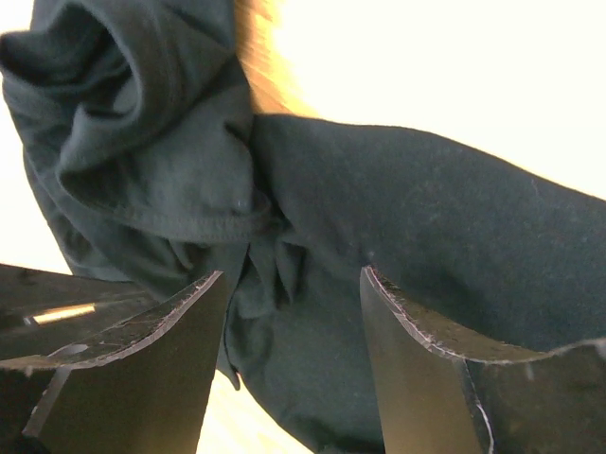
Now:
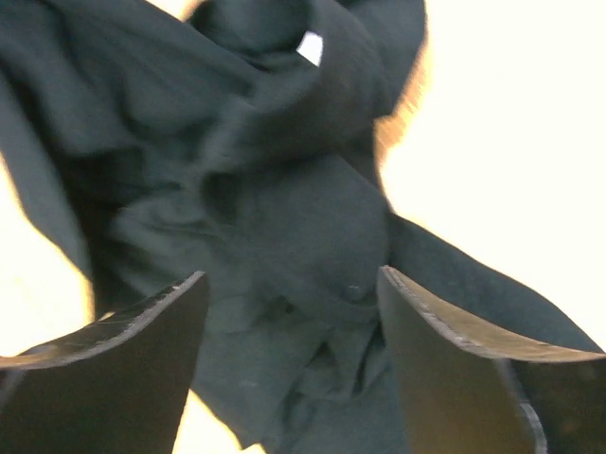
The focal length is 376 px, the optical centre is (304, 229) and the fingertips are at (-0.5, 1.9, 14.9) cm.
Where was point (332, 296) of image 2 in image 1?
[224, 218]
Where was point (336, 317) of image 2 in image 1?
[238, 235]
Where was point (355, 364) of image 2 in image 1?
[270, 270]
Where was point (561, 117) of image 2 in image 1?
out of view
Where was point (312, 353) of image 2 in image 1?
[239, 274]
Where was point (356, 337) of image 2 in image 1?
[263, 244]
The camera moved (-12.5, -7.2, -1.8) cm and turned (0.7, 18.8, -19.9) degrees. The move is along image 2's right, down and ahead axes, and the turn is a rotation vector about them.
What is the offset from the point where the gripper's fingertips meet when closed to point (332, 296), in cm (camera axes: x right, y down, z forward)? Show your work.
Match in image 1: (224, 218)
Lens distortion: small
Without the rotation = (224, 218) rotated by (-0.7, -18.8, 19.9) degrees = (92, 168)
Shift in x = 92 − 332 = -240 px
Pixels from centre = 92 − 304 = -212 px
Depth = (focal length × move right − pixels from centre × move ahead) / shift = (376 × (-12.5) − (-212) × (-1.8)) / (-240) = (-4700 − 381.6) / (-240) = -5081.6 / (-240) = 21.2 cm
Right of the camera = (x − centre x) × depth / focal length = (332 − 304) × 21.2 / 376 = 1.6 cm
Down from the camera = (y − centre y) × depth / focal length = (296 − 229) × 21.2 / 376 = 3.8 cm
Offset = (right, down, depth) − fingertips = (1.6, 3.8, 21.2) − (-0.5, 1.9, 14.9) = (2.1, 1.9, 6.3) cm
Between the fingers? no
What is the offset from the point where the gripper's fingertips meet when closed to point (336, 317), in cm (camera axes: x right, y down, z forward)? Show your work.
Match in image 1: (238, 235)
Lens distortion: small
Without the rotation = (238, 235) rotated by (-0.7, -18.8, 19.9) degrees = (102, 192)
Shift in x = 102 − 336 = -234 px
Pixels from centre = 102 − 304 = -202 px
Depth = (focal length × move right − pixels from centre × move ahead) / shift = (376 × (-12.5) − (-202) × (-1.8)) / (-234) = (-4700 − 363.6) / (-234) = -5063.6 / (-234) = 21.6 cm
Right of the camera = (x − centre x) × depth / focal length = (336 − 304) × 21.6 / 376 = 1.8 cm
Down from the camera = (y − centre y) × depth / focal length = (317 − 229) × 21.6 / 376 = 5.1 cm
Offset = (right, down, depth) − fingertips = (1.8, 5.1, 21.6) − (-0.5, 1.9, 14.9) = (2.3, 3.2, 6.7) cm
Between the fingers? no
